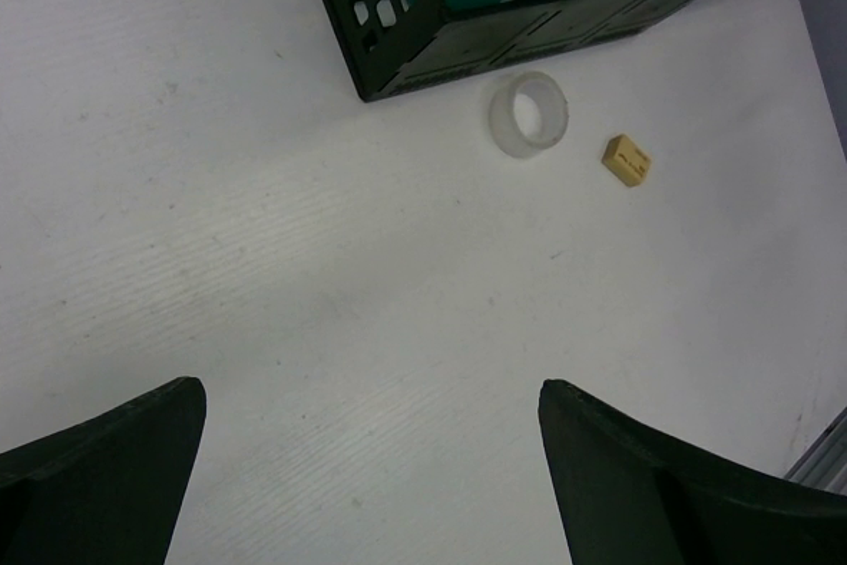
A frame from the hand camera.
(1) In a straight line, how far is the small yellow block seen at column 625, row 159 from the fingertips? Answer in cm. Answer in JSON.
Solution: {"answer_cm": 32.3}
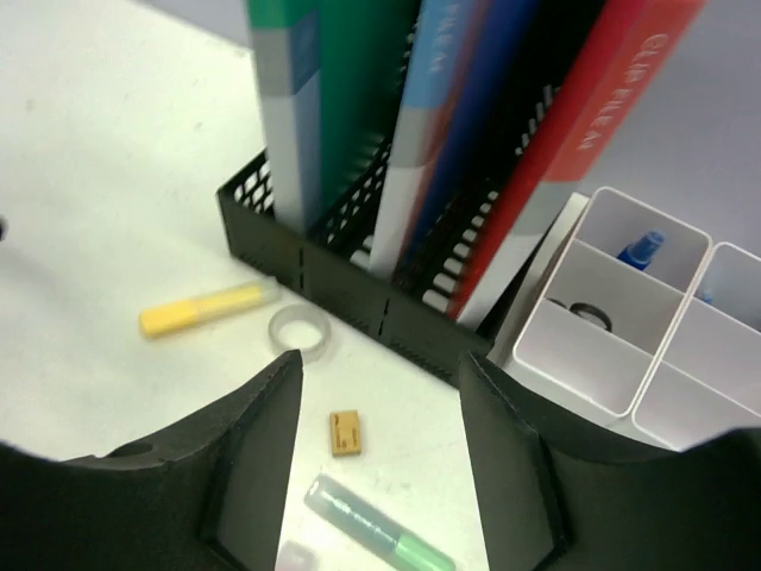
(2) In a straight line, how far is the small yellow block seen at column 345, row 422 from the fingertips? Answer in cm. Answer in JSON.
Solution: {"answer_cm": 23.3}
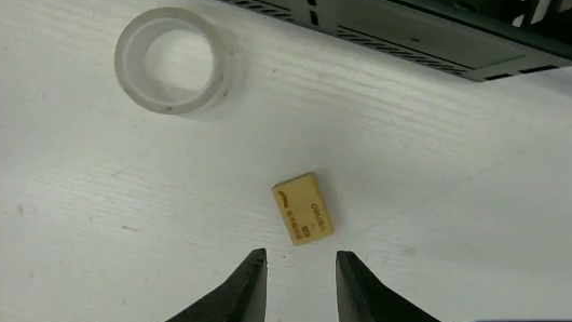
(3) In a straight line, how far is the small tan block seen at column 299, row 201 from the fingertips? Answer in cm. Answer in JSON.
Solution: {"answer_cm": 6.4}
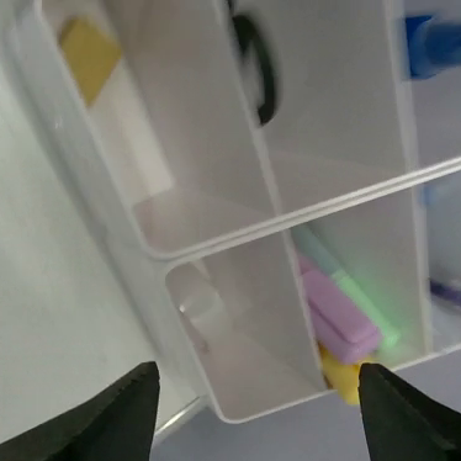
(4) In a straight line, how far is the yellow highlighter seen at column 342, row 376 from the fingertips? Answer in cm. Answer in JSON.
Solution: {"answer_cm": 7.9}
